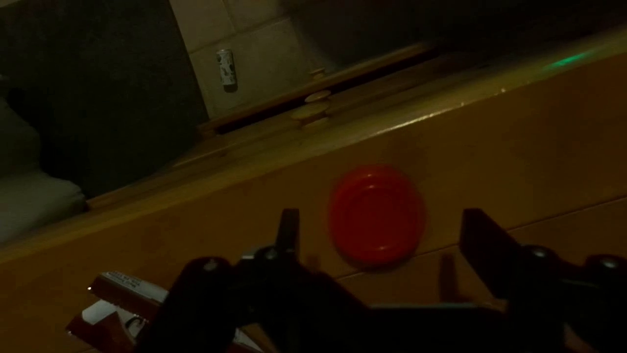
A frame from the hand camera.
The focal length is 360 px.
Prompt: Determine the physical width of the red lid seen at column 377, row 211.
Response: 0.057 m

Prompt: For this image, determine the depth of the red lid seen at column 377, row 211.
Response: 0.203 m

